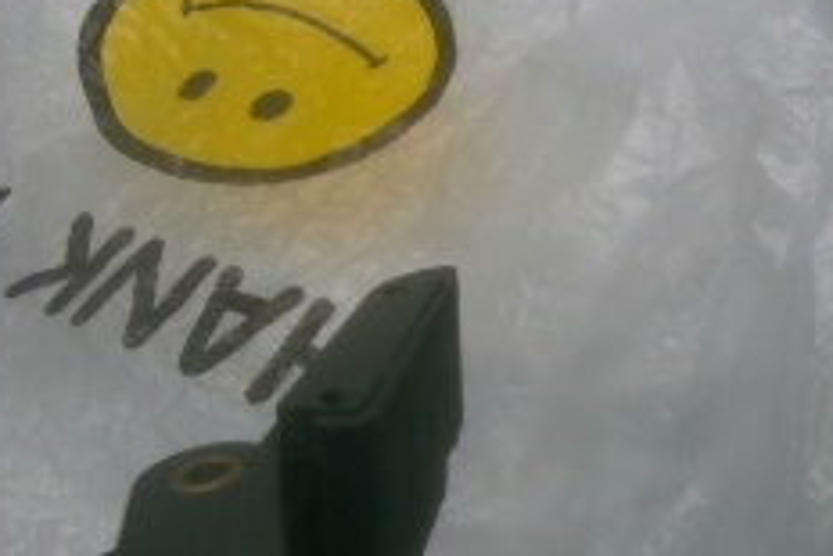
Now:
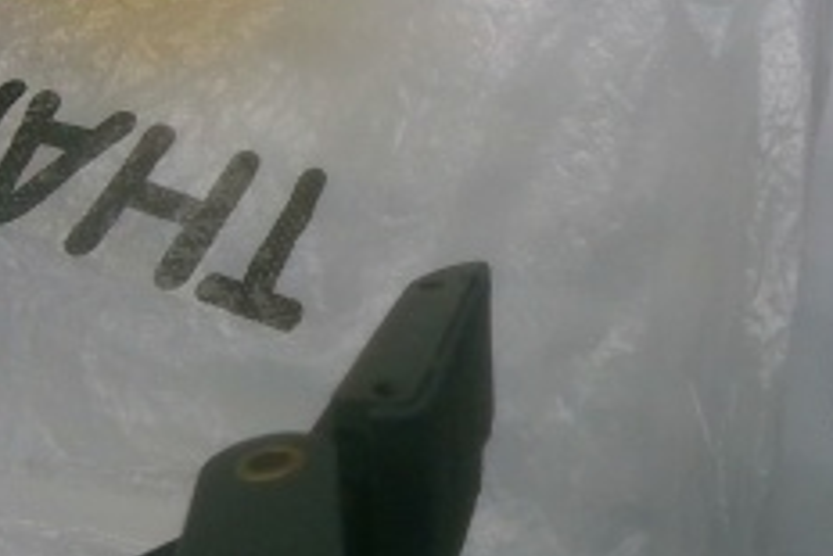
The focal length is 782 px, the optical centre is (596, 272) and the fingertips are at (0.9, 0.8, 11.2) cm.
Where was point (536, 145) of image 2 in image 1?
[633, 332]
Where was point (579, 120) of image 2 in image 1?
[667, 313]
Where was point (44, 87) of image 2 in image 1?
[231, 264]
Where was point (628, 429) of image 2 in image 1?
out of view
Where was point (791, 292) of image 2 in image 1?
out of view
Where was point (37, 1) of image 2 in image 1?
[228, 193]
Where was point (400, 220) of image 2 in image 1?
[521, 390]
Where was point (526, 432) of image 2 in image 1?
out of view
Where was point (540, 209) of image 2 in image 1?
[634, 386]
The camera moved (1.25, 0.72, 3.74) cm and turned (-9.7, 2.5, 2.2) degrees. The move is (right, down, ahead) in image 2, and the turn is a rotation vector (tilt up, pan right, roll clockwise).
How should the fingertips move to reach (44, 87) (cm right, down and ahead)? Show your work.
Same point in image 1: (231, 264)
Lens distortion: small
With the camera's turn undone = (231, 264) rotated by (9.7, -2.5, -2.2) degrees = (180, 144)
Shift in x = 180 − 44 = 136 px
Pixels from centre = 180 − 596 = -416 px
Depth = (focal length × move right − pixels from centre × move ahead) / shift = (782 × 1.25 − (-416) × 3.74) / 136 = (977.5 − (-1555.84)) / 136 = 2533.34 / 136 = 18.6 cm
Right of the camera ≈ -13.3 cm
Down from the camera ≈ -4.5 cm
From the fingertips = (right, down, depth) − fingertips = (-13.3, -4.5, 18.6) − (0.9, 0.8, 11.2) = (-14.2, -5.3, 7.4) cm
Between the fingers? no
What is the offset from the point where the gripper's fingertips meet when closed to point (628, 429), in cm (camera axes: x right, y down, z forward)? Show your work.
Same point in image 1: out of view, so can't triangulate
Depth ≈ 14.5 cm
Right of the camera = (x − centre x) × depth / focal length = (628 − 596) × 14.5 / 782 = 0.6 cm
Down from the camera = (y − centre y) × depth / focal length = (429 − 272) × 14.5 / 782 = 2.9 cm
From the fingertips = (right, down, depth) − fingertips = (0.6, 2.9, 14.5) − (0.9, 0.8, 11.2) = (-0.3, 2.1, 3.3) cm
Between the fingers? no
